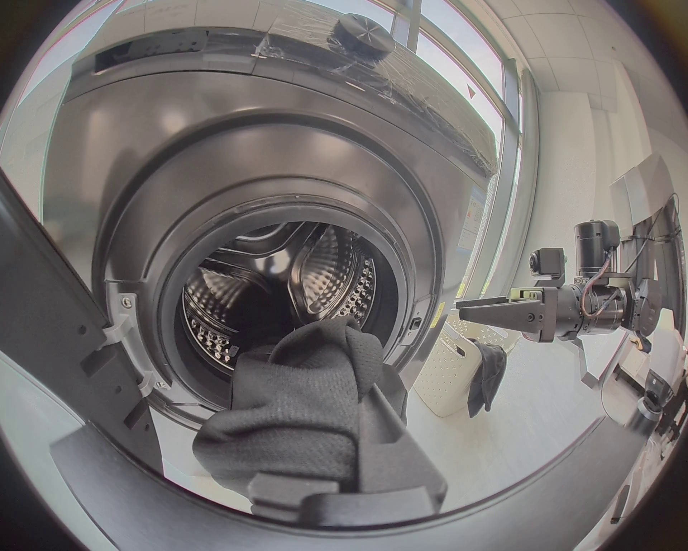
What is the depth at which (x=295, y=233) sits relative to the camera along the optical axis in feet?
1.432

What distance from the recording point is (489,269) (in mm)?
1616

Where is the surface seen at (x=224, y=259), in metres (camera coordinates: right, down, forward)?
(-0.280, -0.036, 0.389)

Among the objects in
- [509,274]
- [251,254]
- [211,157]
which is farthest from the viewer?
[509,274]

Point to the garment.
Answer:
(315, 403)

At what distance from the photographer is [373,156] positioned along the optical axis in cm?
15.9

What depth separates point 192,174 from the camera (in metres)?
0.105

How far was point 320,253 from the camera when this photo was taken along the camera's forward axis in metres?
0.513

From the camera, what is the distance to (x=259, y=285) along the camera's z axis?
1.469 feet

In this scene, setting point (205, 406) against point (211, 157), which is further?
point (205, 406)

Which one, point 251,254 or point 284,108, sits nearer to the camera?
point 284,108

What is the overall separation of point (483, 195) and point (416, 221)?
0.569ft

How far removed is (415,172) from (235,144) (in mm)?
177

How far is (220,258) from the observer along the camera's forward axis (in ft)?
1.264

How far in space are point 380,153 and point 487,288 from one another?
212.8 centimetres

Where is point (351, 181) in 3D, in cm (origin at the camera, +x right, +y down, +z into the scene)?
(0.7, -8.8, 16.4)

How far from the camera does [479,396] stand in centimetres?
43.0

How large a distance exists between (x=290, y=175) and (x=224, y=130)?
0.064m

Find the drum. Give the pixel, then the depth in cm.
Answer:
(287, 288), 48.2 cm
